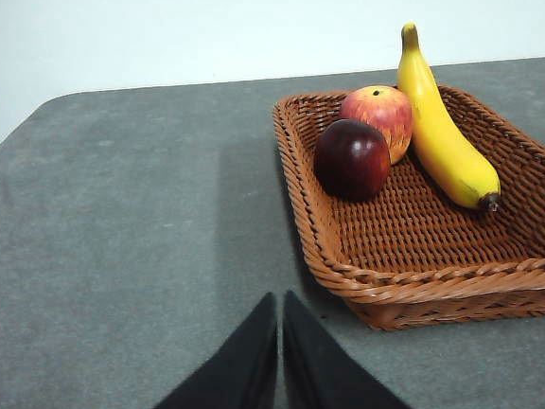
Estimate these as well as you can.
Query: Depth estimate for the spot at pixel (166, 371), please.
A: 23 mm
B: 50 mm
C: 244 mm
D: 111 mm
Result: C
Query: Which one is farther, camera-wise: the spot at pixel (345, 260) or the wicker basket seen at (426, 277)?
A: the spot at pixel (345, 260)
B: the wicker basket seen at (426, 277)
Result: A
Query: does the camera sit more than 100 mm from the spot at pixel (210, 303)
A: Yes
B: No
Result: A
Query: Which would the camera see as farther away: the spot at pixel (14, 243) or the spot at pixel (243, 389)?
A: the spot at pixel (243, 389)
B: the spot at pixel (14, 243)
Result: B
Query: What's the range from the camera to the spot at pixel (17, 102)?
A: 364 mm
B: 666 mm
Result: B
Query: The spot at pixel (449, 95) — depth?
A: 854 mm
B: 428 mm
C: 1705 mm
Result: B
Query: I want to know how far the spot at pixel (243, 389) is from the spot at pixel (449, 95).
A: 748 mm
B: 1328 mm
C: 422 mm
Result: C
